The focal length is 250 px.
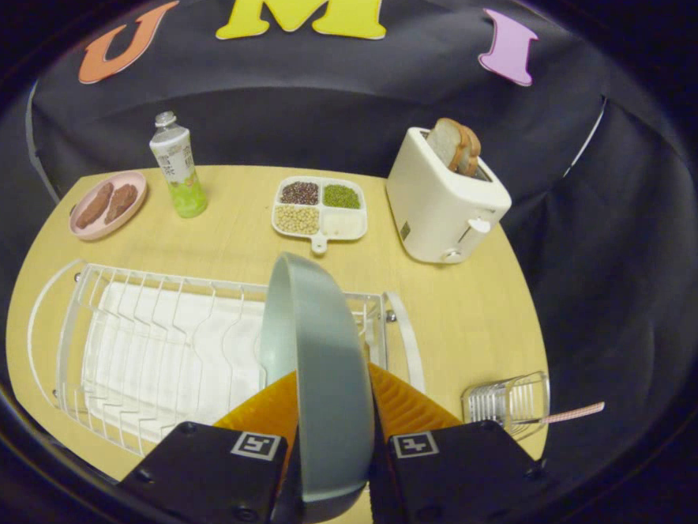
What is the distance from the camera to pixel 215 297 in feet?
0.942

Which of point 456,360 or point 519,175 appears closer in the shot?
point 456,360

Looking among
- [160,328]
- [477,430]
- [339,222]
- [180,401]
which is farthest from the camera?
[339,222]

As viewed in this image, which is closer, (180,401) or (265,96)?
(180,401)

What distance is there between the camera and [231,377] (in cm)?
23.2

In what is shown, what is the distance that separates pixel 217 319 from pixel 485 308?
1.329 ft

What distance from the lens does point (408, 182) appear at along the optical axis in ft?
1.289

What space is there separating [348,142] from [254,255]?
39.7 centimetres

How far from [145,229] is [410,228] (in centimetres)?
45.1

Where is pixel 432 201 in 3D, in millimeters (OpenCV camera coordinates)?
(115, -96, 330)

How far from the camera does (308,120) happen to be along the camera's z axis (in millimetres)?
485

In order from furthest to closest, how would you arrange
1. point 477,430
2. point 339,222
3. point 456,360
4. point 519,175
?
point 519,175, point 339,222, point 456,360, point 477,430

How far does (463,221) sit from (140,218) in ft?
1.780

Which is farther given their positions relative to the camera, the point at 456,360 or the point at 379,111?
the point at 379,111

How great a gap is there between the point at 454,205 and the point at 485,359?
0.855 ft

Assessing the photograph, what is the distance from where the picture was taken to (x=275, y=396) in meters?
0.101

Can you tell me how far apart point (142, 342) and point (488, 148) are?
87.7 centimetres

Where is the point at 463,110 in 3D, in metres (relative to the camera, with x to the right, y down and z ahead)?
(0.287, -0.433, 0.472)

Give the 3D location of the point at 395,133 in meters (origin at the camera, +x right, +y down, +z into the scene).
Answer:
(0.113, -0.352, 0.527)

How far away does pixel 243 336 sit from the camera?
268 mm

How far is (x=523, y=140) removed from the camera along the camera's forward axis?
1.715ft

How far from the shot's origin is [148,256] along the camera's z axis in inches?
11.91

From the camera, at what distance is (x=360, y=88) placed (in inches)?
16.70
